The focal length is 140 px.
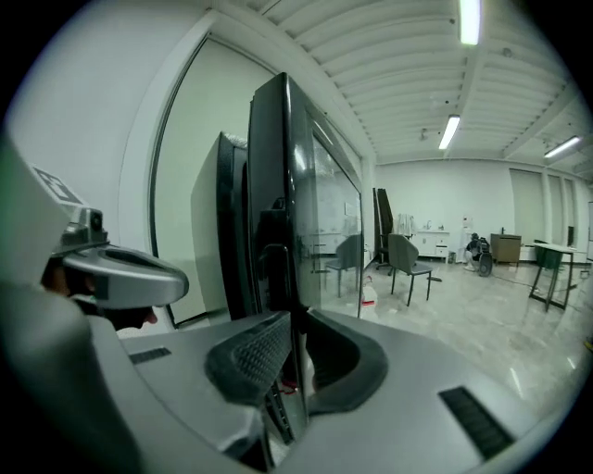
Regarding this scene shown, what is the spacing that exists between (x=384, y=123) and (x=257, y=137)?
336.4cm

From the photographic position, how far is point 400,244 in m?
1.383

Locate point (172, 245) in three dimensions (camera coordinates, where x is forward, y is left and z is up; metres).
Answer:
(0.549, 0.618, -0.033)

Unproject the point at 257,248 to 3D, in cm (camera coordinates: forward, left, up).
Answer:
(10.4, 3.2, -0.7)

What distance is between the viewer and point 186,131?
526mm

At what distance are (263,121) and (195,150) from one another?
82.6cm

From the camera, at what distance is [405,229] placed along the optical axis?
242.3 centimetres

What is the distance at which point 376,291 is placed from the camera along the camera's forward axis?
70.25 inches

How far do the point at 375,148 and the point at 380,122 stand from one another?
1078mm

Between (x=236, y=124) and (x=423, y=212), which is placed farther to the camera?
(x=423, y=212)

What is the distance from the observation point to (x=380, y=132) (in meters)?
2.350

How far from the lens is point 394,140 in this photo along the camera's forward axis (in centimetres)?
251.6

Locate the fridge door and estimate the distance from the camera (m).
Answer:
(273, 186), 0.098 m

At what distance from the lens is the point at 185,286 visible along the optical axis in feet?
0.326

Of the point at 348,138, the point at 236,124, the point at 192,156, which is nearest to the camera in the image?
the point at 192,156

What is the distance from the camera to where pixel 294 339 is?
99 mm

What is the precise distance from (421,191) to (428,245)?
1420 millimetres

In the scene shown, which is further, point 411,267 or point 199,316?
point 411,267
